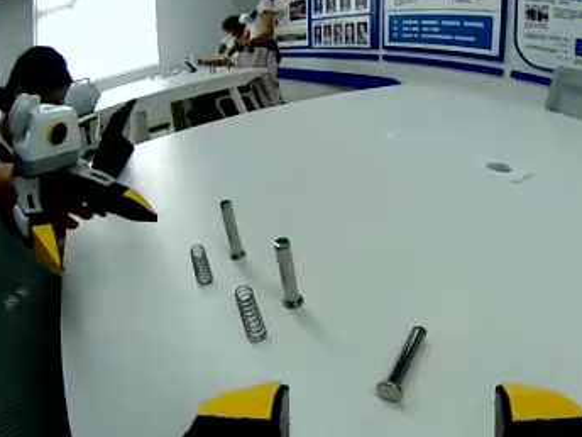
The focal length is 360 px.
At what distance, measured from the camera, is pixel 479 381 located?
185 millimetres

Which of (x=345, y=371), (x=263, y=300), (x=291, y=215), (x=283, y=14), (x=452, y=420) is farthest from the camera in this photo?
(x=283, y=14)

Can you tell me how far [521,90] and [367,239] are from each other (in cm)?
216.8

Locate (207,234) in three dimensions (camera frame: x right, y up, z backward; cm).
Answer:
(-9.6, -1.8, -40.0)

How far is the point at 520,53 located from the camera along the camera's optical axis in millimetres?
1714

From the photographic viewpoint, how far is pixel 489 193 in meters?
0.398

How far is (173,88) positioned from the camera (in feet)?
6.783

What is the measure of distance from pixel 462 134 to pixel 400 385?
1.867 ft

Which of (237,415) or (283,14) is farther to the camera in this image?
(283,14)

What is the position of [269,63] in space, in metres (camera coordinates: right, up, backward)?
(-0.215, 1.165, -2.562)

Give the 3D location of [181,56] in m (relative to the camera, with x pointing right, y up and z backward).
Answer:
(-1.489, 1.967, -4.055)

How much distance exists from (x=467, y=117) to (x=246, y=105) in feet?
6.575

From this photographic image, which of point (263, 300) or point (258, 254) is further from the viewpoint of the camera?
point (258, 254)

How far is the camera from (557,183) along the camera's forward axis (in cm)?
40.1

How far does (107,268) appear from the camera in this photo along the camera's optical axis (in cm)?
36.6

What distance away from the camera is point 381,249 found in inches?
12.97

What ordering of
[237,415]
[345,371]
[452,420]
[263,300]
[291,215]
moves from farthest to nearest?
[291,215] > [263,300] > [345,371] > [452,420] > [237,415]

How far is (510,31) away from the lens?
5.604 ft

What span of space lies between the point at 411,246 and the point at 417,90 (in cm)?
89.1

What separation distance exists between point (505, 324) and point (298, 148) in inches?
18.56

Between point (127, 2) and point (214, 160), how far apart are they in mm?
4216

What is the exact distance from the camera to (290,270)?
0.262 metres

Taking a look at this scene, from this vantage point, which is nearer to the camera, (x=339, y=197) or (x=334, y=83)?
(x=339, y=197)
